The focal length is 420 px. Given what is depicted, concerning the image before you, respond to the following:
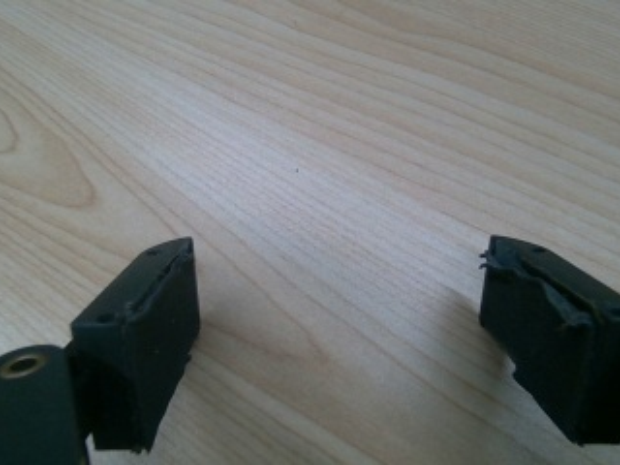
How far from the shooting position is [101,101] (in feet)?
0.476

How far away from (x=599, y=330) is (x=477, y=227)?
0.217 feet

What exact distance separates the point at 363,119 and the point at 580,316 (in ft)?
0.311

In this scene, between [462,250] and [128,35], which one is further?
[128,35]

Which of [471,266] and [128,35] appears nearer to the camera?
[471,266]

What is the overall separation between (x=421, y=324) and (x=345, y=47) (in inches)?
4.18

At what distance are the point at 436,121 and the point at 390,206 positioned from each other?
36mm

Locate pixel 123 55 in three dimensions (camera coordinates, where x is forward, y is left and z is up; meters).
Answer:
(0.156, 0.070, 0.066)

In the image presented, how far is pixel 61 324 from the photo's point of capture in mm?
115

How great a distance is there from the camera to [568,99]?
147mm

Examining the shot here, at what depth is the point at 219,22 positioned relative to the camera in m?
0.165

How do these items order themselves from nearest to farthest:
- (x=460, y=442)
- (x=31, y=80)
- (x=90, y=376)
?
(x=90, y=376) < (x=460, y=442) < (x=31, y=80)

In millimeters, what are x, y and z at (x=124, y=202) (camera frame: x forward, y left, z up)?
(131, 58, 9)

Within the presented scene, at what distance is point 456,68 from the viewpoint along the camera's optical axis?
155 millimetres

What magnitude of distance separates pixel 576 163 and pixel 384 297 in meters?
0.080

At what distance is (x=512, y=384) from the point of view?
0.357ft

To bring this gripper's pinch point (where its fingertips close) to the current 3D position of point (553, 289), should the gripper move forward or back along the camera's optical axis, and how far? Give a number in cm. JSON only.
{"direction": "back", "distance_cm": 3.9}

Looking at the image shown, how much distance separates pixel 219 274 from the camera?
12.1cm

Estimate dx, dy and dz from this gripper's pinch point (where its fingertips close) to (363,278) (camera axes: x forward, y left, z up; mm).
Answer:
(8, -8, -4)

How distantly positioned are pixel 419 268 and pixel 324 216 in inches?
1.26

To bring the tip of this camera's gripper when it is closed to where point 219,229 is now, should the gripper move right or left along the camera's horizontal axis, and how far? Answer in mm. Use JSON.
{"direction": "left", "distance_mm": 35}

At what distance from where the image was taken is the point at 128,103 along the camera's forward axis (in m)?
0.145

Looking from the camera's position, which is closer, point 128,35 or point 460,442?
point 460,442

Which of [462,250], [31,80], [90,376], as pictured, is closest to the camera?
[90,376]

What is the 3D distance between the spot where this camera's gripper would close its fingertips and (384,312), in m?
0.019

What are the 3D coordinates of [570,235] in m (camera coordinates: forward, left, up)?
(0.126, -0.078, -0.001)

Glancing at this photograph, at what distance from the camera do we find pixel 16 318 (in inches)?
4.55
